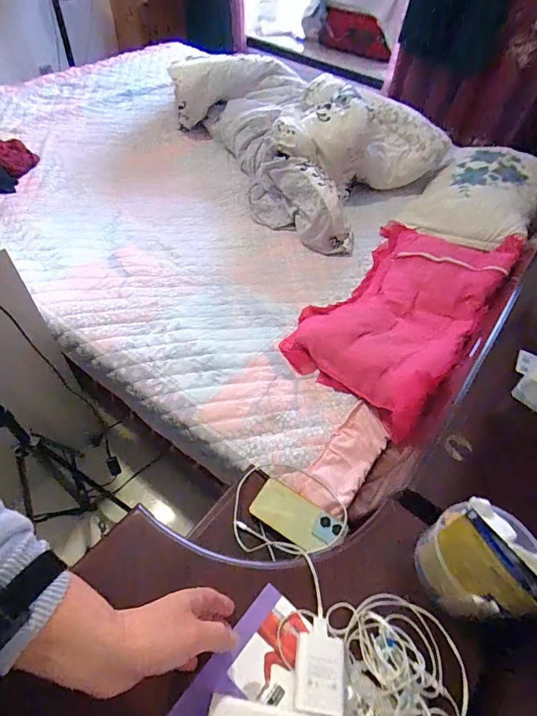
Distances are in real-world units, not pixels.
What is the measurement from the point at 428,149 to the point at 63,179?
4.335ft

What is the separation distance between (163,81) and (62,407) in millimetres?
1654

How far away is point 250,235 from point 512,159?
943 millimetres

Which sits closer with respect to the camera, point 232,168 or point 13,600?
point 13,600

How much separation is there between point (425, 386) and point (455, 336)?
21.7cm

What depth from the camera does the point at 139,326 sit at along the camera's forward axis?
1.027m

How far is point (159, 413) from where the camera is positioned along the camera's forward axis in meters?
0.916

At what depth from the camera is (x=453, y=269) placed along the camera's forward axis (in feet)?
3.606

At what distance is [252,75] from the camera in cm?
156.2

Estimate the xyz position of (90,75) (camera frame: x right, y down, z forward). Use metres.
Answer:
(-0.768, -1.216, 1.713)

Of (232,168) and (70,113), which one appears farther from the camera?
(70,113)

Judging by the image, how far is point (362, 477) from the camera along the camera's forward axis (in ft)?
2.608

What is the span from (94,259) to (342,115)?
92.4cm

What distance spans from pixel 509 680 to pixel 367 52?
2802mm

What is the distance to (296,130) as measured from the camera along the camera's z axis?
1.262 m

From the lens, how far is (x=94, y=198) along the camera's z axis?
4.653ft

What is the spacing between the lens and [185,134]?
1750 millimetres

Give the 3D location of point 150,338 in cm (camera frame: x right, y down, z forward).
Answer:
(-29.8, -4.9, 100.3)

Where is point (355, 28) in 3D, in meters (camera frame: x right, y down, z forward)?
(0.499, -1.877, 2.269)

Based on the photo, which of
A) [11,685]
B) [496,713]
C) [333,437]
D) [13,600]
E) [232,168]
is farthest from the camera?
[232,168]

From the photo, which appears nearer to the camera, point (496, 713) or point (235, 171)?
point (496, 713)

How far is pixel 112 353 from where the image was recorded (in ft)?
3.210

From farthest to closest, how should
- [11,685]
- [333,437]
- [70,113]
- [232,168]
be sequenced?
[70,113] > [232,168] > [333,437] > [11,685]
